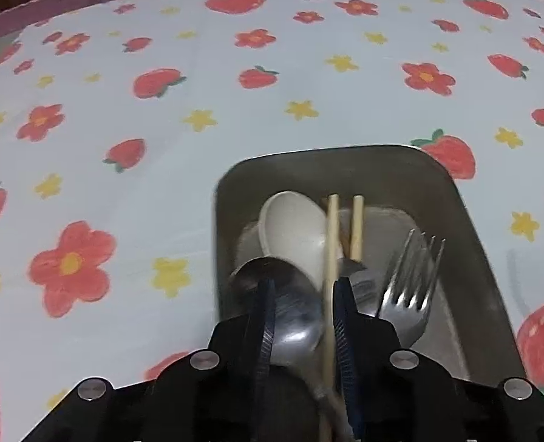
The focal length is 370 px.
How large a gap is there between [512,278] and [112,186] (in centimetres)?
28.1

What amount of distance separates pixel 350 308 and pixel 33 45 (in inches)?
22.65

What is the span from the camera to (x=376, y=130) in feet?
0.908

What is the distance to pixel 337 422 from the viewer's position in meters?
0.149

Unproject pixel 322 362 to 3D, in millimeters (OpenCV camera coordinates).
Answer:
(22, 65, 161)

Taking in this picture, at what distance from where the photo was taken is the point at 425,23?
38.9 cm

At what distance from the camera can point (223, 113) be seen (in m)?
0.296

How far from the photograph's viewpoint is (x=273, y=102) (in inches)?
11.86

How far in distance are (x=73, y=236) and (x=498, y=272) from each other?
0.927ft

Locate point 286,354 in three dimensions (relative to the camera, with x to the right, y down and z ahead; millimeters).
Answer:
(6, 59, 159)

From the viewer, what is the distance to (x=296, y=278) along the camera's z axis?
163 mm

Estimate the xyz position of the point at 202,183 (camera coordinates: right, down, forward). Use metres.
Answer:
(-0.048, -0.025, 0.255)

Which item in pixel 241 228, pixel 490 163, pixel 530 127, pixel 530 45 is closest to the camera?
pixel 241 228

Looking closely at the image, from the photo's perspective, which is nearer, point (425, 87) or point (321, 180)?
point (321, 180)

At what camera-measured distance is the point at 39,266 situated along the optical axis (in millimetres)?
221

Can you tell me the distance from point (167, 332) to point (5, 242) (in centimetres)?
15.8

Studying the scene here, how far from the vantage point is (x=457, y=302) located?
18.0 centimetres

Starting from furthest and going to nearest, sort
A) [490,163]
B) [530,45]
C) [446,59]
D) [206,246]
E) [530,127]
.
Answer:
[530,45], [446,59], [530,127], [490,163], [206,246]

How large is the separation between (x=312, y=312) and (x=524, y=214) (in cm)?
18.1

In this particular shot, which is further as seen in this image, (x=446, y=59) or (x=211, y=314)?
(x=446, y=59)

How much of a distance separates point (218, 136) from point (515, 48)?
0.388m

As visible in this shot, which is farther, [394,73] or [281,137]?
[394,73]

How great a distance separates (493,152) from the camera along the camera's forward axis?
0.850ft
